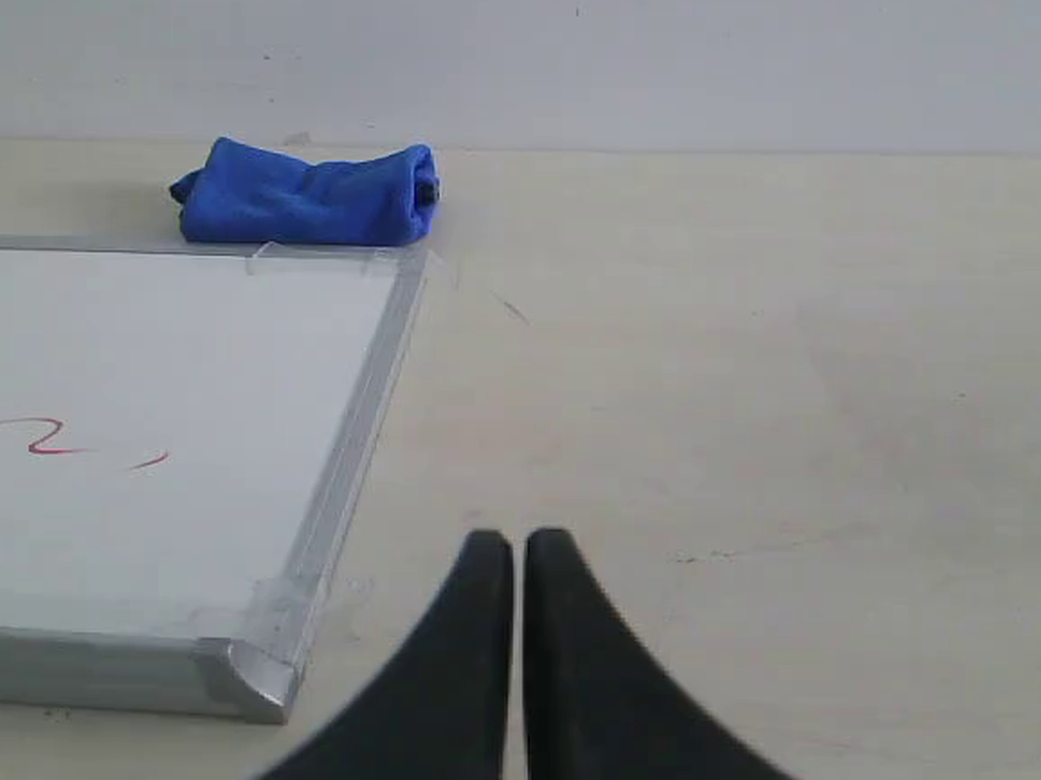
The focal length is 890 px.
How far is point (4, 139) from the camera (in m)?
0.689
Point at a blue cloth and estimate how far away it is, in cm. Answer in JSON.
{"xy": [312, 193], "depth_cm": 54.5}
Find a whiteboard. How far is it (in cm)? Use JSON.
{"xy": [157, 447], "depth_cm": 39.8}
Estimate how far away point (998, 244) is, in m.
0.541
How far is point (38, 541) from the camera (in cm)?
35.4
